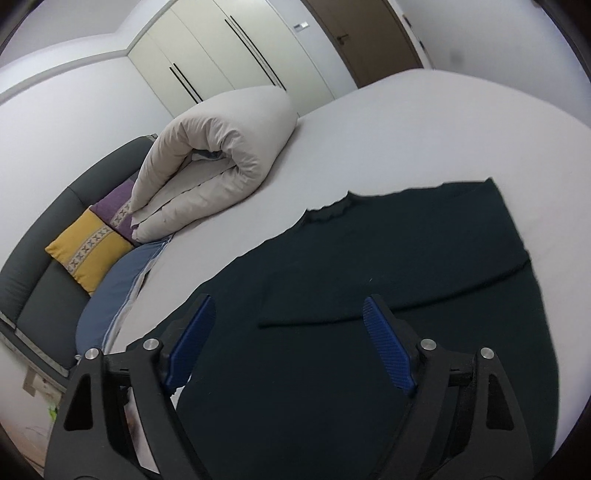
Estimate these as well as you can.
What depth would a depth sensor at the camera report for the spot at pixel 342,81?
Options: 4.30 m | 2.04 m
2.04 m
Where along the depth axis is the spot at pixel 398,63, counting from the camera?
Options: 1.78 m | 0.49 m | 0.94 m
1.78 m
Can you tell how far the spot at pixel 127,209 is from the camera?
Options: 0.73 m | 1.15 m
1.15 m
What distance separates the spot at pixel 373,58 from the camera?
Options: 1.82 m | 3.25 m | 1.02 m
1.82 m
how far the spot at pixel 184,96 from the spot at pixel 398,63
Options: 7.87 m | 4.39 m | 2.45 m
2.45 m
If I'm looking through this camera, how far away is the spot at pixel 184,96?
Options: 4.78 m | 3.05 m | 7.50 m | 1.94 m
1.94 m
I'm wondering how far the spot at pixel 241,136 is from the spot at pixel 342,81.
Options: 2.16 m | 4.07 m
2.16 m
